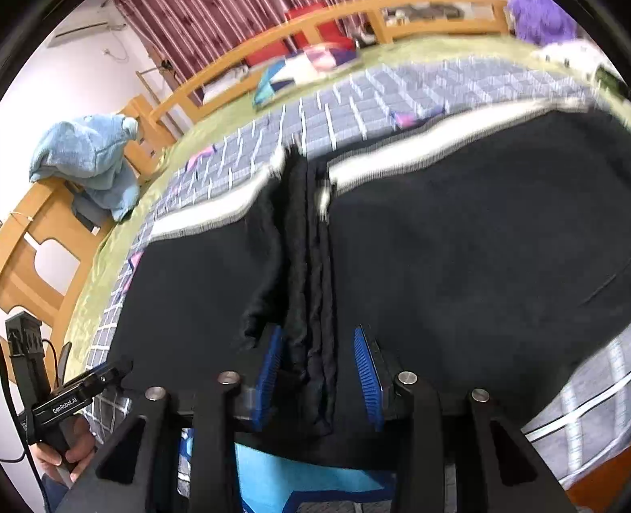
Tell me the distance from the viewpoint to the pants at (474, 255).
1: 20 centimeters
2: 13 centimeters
2
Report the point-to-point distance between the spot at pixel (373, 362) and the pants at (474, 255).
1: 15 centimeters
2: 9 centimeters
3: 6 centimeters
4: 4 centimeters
2
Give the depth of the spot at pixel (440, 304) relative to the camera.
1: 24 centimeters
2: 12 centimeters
2
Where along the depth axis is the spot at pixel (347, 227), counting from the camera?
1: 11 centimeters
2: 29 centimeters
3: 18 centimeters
3
